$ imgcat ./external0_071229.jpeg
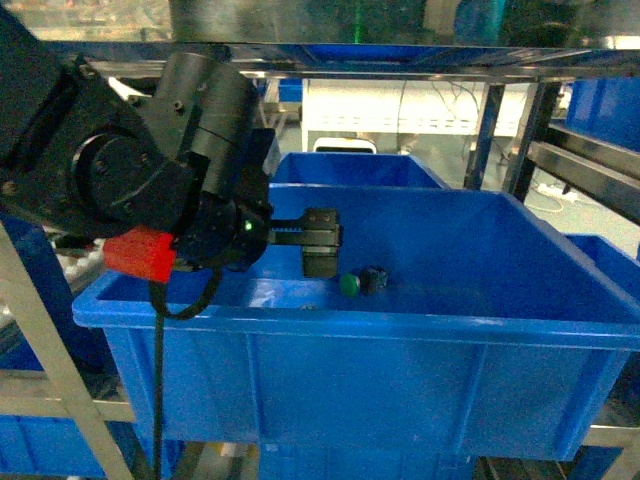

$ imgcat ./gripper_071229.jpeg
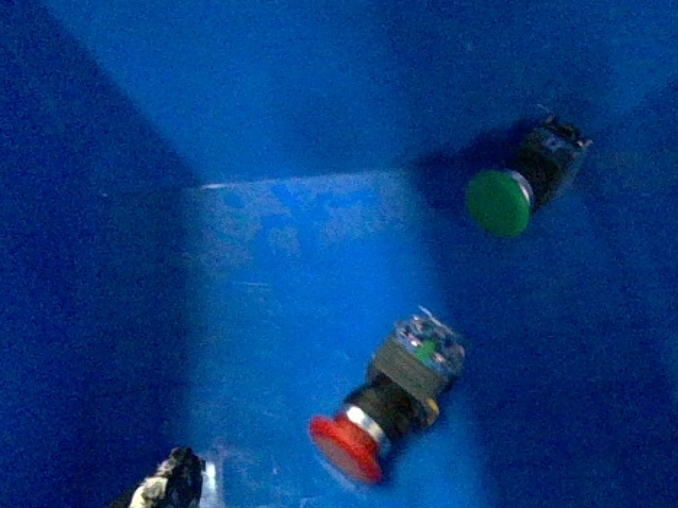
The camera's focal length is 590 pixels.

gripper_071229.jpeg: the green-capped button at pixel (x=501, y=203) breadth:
3.3cm
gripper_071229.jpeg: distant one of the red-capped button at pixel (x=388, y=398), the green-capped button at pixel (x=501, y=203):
The green-capped button
